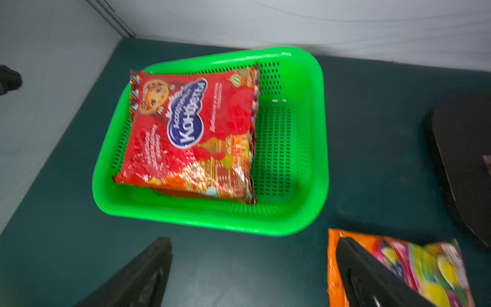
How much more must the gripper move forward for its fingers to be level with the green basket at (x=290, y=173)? 20.3 centimetres
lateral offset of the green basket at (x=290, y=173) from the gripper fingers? Right by 7.4 centimetres
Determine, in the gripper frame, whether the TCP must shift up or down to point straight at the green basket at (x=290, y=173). Down
